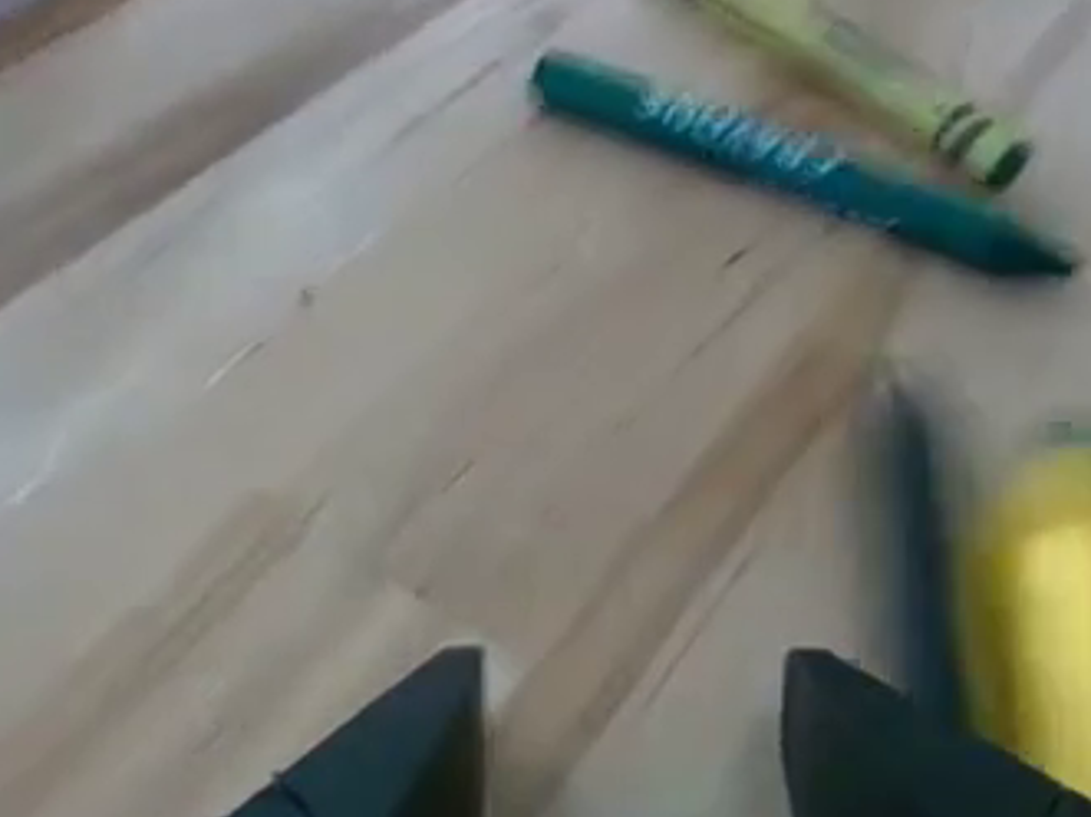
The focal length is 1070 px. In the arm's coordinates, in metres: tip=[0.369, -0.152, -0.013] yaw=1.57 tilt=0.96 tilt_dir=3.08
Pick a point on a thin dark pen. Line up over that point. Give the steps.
Thin dark pen: at (911, 538)
Where the gripper would land: (641, 732)
Error right in the picture: about 0.033 m
Error up in the picture: about 0.024 m
Picture right, in the arm's axes = (cos(yaw), sin(yaw)) = (cos(1.57), sin(1.57)) = (0.001, 1.000)
Picture up, in the arm's axes = (-sin(yaw), cos(yaw)) = (-1.000, 0.001)
Move = error right * picture right + error up * picture up = 0.033 * (0.001, 1.000) + 0.024 * (-1.000, 0.001) = (-0.024, 0.033) m
New position = tip + move = (0.369, -0.152) + (-0.024, 0.033) = (0.345, -0.119) m
Length of the move = sqrt((-0.024)^2 + 0.033^2) = 0.041 m
Lined up before the move (within 0.02 m)? 0.041 >= 0.02, so no
